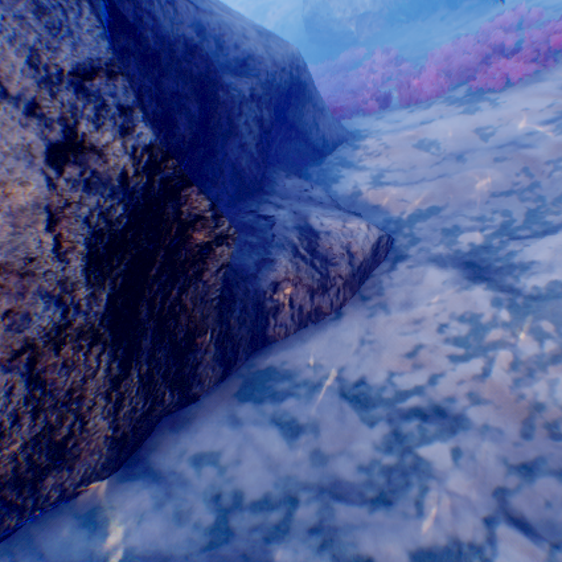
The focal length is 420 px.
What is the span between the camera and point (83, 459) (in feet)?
9.81

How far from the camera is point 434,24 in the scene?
42.0 feet

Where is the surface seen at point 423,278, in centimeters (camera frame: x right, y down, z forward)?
(161, -4, 457)

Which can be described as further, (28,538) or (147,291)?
(28,538)

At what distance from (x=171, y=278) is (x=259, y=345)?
4.90 feet

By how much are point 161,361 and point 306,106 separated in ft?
15.6

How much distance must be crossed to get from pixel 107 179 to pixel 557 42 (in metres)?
7.76

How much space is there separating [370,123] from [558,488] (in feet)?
21.1

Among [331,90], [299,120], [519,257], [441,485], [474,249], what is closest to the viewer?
[441,485]

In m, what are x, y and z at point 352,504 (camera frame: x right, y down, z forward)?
(0.52, 1.53, 3.05)

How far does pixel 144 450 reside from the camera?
348 cm

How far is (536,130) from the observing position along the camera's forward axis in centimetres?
544

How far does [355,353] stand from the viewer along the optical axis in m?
4.02

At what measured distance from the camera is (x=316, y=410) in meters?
3.63

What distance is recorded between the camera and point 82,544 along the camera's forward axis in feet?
9.99

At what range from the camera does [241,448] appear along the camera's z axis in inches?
134

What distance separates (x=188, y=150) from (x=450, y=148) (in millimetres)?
4085

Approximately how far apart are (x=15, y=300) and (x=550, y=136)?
6153 mm

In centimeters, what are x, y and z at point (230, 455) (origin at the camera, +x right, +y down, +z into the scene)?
(-35, 128, 337)

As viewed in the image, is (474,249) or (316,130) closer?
(474,249)

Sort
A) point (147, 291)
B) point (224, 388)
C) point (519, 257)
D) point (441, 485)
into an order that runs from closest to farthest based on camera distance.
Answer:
1. point (147, 291)
2. point (441, 485)
3. point (224, 388)
4. point (519, 257)

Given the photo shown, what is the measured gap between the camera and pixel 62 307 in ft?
8.11

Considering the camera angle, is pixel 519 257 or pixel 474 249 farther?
pixel 474 249
